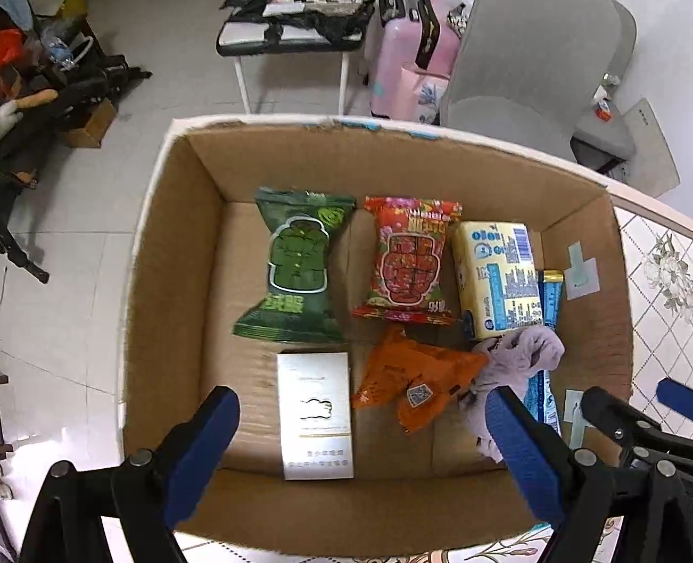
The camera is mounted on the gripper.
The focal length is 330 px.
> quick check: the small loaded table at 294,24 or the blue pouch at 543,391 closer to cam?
The blue pouch.
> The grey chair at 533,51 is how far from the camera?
About 0.526 metres.
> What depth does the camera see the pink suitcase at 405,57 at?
About 0.765 metres.
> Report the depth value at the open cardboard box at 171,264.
About 0.203 metres.
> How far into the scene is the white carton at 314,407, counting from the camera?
About 0.237 metres.
